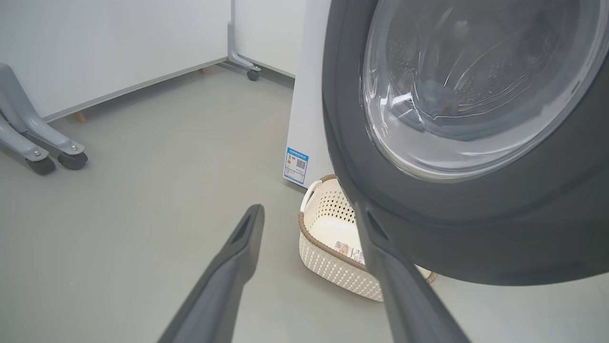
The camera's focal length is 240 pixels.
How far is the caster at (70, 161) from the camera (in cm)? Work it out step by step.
True size ≈ 7.2 cm
Endpoints: (58, 161), (86, 161)
Size in pixels = 86 - 58 = 28 px
Depth = focal length × true size / size in pixels = 240 × 7.2 / 28 = 61.7 cm
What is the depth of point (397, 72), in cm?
44.0
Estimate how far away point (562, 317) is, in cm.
54.3
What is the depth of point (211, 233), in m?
0.55
